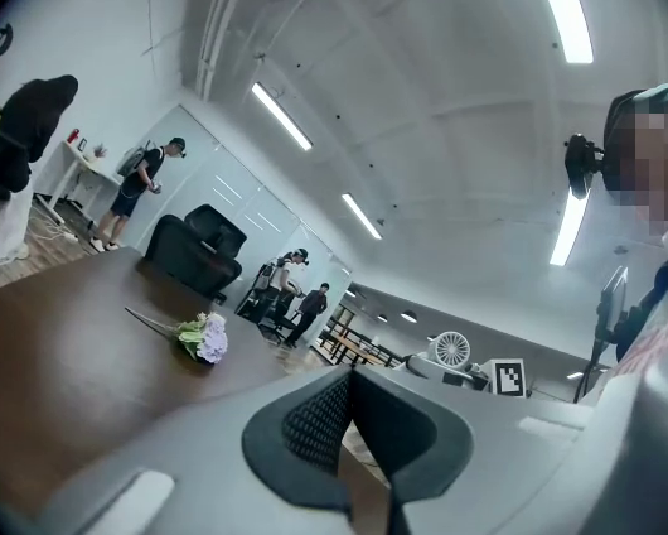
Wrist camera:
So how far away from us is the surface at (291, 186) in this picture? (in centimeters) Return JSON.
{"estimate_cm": 386.2}
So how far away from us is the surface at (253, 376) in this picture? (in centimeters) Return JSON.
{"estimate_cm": 53.7}
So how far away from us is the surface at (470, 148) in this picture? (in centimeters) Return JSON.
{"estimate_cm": 204.0}
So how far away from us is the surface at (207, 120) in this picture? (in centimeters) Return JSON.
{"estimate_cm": 259.1}
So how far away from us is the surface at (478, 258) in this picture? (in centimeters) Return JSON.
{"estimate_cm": 335.2}
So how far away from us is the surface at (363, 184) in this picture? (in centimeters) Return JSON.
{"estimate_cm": 383.8}
